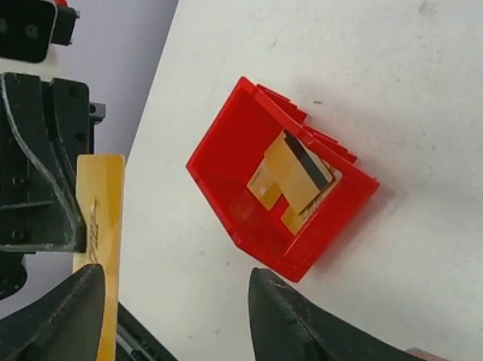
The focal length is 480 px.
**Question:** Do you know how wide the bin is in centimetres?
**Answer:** 12

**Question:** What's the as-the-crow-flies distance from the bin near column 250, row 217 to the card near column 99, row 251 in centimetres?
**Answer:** 32

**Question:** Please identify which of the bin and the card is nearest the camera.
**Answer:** card

